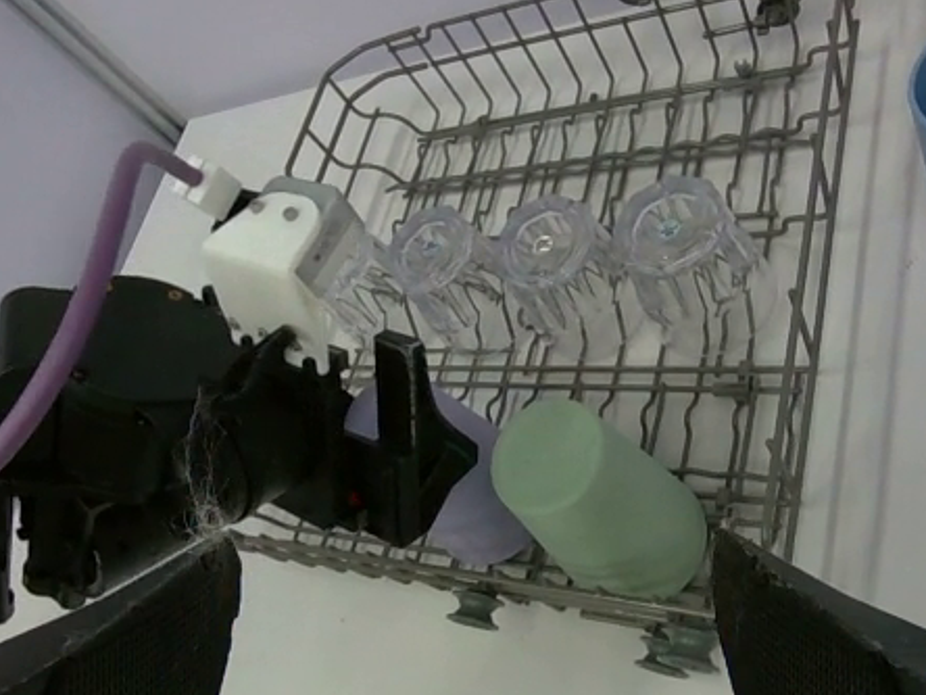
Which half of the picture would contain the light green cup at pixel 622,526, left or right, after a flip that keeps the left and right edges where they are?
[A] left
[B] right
B

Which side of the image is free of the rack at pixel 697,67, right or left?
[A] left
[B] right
A

